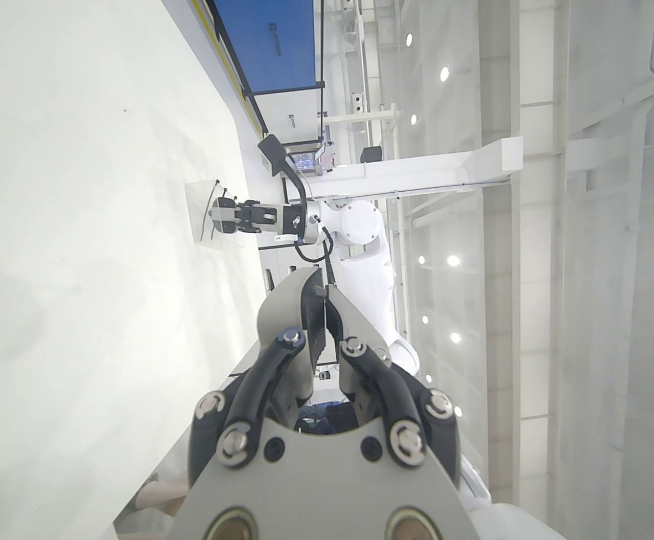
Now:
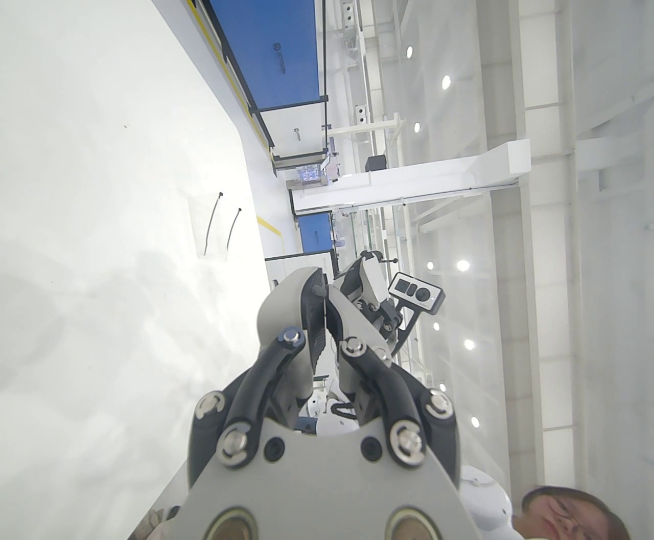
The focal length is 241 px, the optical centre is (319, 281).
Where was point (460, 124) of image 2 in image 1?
[456, 117]
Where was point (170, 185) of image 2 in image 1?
[167, 171]
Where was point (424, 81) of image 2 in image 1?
[422, 72]
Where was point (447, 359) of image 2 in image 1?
[433, 350]
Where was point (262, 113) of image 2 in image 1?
[256, 97]
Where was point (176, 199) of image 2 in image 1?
[173, 185]
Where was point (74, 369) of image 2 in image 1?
[79, 349]
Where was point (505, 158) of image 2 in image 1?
[498, 155]
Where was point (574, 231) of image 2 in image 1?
[561, 230]
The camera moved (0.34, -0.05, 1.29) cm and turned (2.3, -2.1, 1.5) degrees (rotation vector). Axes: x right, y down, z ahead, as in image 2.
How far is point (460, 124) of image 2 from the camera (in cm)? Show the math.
Match in image 1: (456, 117)
Lens distortion: too large to triangulate
Depth by eye ≈ 294.2 cm
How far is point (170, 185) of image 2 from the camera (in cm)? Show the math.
Match in image 1: (167, 171)
Lens distortion: small
With the camera's turn undone = (167, 171) rotated by (-2.3, 2.1, -1.5) degrees = (179, 188)
Shift in x = 179 − 170 = 9 px, too small to triangulate
Depth by eye ≈ 32.0 cm
